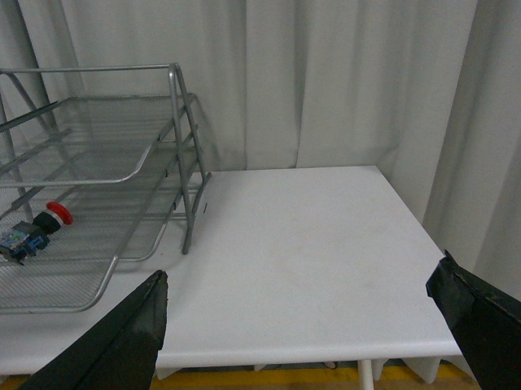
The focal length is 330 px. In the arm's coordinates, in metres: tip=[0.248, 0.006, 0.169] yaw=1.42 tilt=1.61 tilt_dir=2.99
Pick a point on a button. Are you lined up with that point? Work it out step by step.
Button: at (35, 231)
Spot straight below the gripper: below the image
Offset right in the image ≈ -0.280 m
Offset up in the image ≈ 0.237 m
Image right, in the arm's axes = (cos(yaw), sin(yaw)) = (cos(1.42), sin(1.42)) = (0.150, 0.989)
Image up, in the arm's axes = (-sin(yaw), cos(yaw)) = (-0.989, 0.150)
Move = offset right · image right + offset up · image up = -0.280 · (0.150, 0.989) + 0.237 · (-0.989, 0.150) = (-0.276, -0.241) m
Goal = tip + move = (0.248, 0.006) + (-0.276, -0.241) = (-0.028, -0.235) m
Distance to move = √((-0.276)² + (-0.241)²) = 0.366 m
Lined up (within 0.02 m)? 0.366 ≥ 0.02, so no
